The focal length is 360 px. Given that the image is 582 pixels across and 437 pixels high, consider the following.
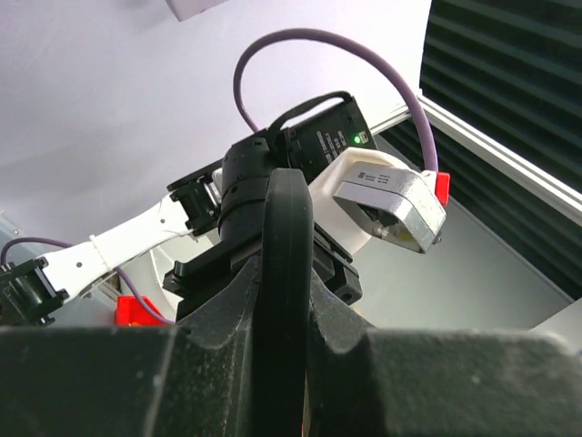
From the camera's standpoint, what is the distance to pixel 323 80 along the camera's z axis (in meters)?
0.75

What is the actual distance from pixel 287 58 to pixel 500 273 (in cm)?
276.4

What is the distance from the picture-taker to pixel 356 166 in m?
0.17

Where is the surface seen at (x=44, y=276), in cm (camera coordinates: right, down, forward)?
(-28.4, 6.5, 41.6)

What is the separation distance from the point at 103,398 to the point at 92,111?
2.221 feet

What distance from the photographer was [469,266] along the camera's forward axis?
284.3cm

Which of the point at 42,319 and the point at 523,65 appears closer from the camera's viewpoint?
the point at 42,319

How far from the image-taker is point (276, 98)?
73.5cm

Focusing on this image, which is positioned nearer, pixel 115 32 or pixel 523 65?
pixel 115 32

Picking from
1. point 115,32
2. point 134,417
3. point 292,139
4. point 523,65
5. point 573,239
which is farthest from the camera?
point 573,239

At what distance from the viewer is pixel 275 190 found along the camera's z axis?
4.08 inches

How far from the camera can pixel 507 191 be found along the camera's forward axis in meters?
2.58

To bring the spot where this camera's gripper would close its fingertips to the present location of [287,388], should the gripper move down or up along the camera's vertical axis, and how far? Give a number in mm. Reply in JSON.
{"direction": "down", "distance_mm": 26}

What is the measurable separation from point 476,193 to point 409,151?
0.83m

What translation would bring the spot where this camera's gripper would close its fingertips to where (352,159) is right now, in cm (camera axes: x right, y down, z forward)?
(3.5, -4.8, 2.5)

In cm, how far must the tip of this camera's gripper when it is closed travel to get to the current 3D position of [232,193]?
10.7

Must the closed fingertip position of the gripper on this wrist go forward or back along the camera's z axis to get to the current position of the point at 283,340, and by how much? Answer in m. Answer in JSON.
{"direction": "back", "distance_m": 0.055}

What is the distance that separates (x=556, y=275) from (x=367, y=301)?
4.409 ft

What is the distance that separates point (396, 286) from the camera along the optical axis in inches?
113.51

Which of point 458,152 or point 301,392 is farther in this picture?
point 458,152

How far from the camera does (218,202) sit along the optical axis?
0.55 metres

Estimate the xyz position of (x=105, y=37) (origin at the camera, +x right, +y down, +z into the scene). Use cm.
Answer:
(-26.8, -27.5, 52.8)

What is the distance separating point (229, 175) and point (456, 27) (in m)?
2.68

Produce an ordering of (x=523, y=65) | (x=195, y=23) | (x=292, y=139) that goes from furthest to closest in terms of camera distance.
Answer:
(x=523, y=65) > (x=195, y=23) > (x=292, y=139)

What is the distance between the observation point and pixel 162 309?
1.09 m

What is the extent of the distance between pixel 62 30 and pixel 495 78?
2.47 meters

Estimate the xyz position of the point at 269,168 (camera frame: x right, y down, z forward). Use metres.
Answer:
(-0.010, -0.037, 0.254)
